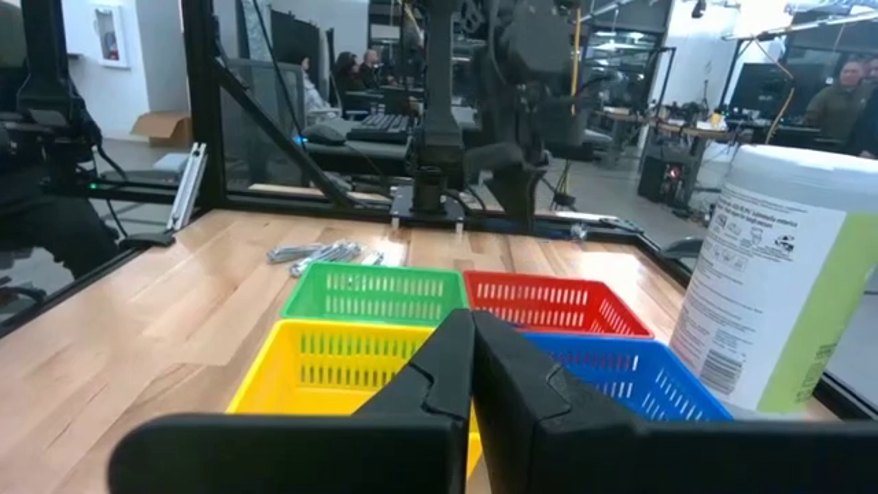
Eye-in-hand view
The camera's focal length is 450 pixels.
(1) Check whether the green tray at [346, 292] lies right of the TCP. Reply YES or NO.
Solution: NO
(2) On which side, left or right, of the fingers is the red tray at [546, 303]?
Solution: Confirmed: right.
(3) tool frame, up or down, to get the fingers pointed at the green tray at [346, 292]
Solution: Move down.
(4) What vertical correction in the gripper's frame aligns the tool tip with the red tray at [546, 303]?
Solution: The gripper should go 0.16 metres down.
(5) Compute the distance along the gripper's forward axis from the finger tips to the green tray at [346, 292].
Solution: That'd be 0.31 metres.
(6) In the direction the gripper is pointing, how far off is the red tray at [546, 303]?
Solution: Estimated 0.32 metres.
